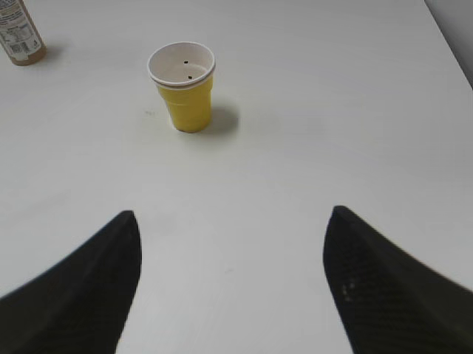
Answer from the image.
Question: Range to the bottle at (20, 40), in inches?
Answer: Approximately 19 in.

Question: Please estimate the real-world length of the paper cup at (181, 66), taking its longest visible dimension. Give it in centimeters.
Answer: Roughly 10 cm at its longest.

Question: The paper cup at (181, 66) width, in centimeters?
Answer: Close to 6 cm.

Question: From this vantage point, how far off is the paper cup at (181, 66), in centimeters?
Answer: Approximately 41 cm.

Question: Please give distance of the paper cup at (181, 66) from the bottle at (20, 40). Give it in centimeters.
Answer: Around 24 cm, point to point.

